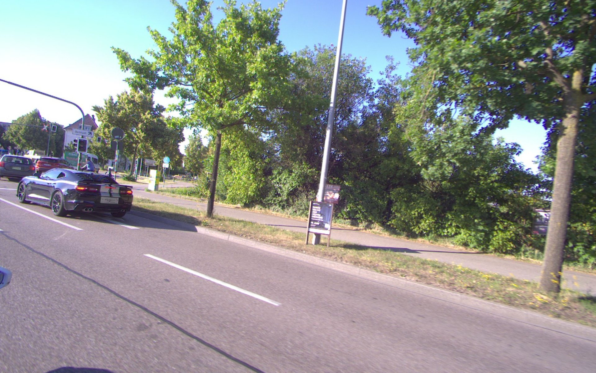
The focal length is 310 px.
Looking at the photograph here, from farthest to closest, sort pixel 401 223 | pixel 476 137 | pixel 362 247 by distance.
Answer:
pixel 401 223, pixel 362 247, pixel 476 137

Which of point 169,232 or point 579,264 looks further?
point 579,264

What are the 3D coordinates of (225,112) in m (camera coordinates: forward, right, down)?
(10.20, -2.47, -2.65)

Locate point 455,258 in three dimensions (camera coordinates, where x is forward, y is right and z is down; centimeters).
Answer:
(953, 487, 189)

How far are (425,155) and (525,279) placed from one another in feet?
13.1

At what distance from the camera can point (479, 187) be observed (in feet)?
34.3

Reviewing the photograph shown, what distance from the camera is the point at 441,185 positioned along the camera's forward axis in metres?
13.4

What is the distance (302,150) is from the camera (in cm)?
1454

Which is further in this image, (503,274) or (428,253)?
(428,253)

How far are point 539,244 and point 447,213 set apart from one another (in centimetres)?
294

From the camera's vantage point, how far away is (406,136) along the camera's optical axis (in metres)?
9.52

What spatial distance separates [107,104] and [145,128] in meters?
4.42

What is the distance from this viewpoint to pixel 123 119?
30.5 m

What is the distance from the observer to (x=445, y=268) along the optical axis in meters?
7.66

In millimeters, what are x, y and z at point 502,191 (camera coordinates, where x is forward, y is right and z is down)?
(10778, 7154, -127)

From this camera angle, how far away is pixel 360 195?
45.2 feet

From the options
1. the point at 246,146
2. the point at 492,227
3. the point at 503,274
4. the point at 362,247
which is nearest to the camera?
the point at 503,274

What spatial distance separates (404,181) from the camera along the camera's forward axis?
12764mm

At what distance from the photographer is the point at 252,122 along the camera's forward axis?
11.5m

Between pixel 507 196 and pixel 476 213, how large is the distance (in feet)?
3.82

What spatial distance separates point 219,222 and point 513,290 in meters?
8.57

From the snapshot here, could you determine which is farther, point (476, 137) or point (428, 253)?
point (428, 253)

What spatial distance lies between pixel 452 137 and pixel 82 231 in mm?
10231
